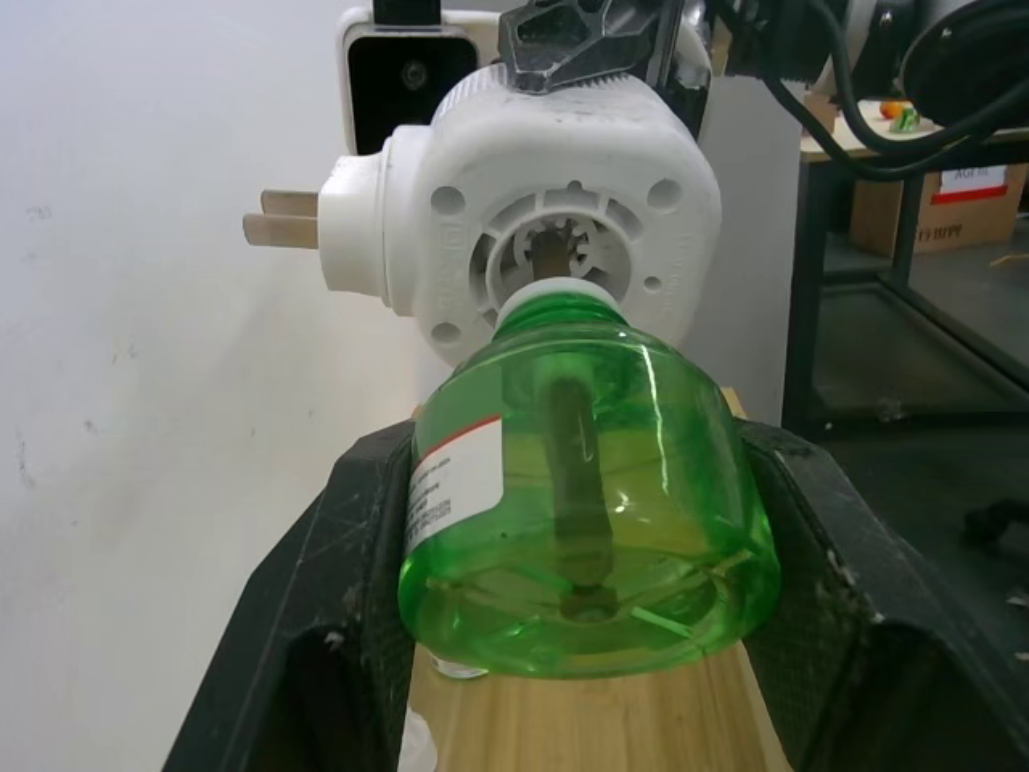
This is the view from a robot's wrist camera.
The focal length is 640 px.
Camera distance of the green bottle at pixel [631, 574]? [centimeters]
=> 6.4 cm
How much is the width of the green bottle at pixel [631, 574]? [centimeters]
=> 3.9 cm
